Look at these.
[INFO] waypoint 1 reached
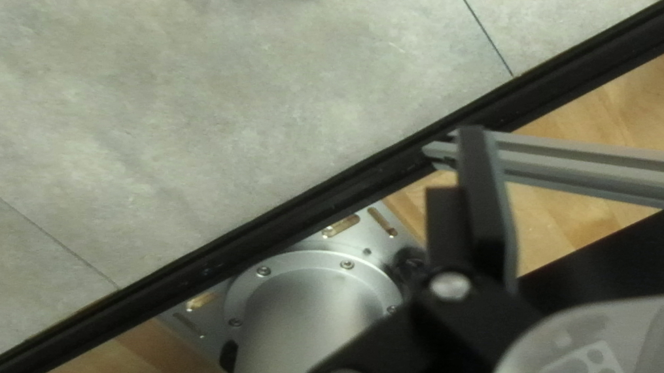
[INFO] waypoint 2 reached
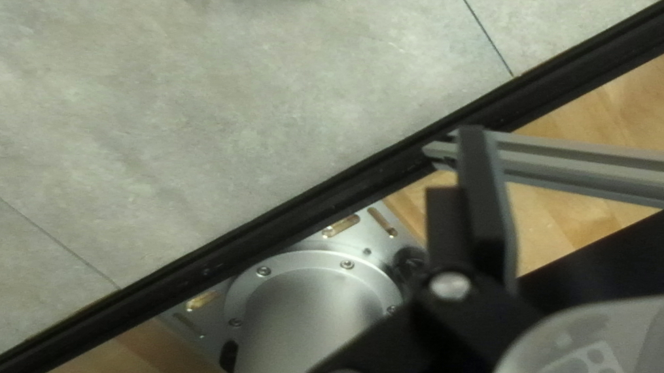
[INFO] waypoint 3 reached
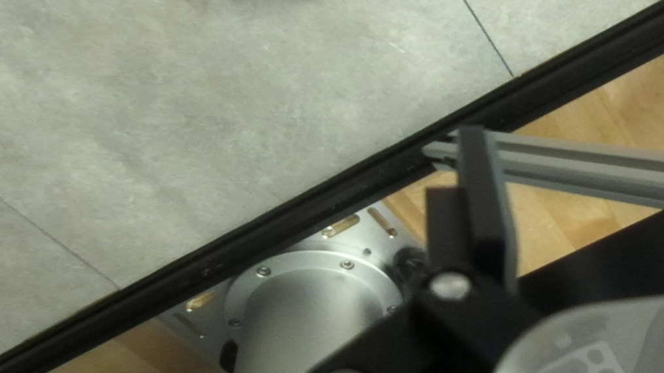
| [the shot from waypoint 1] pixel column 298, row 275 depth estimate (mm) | 473 |
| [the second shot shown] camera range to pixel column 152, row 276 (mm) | 498 |
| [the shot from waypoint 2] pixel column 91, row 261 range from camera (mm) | 494 |
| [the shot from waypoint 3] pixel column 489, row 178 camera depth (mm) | 123 |
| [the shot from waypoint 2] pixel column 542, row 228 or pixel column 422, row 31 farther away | pixel column 542, row 228 |
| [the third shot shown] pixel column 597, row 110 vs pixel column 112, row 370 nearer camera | pixel column 597, row 110 |
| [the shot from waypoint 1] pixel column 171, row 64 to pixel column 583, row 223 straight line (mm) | 278 |
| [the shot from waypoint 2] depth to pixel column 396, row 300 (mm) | 513 |
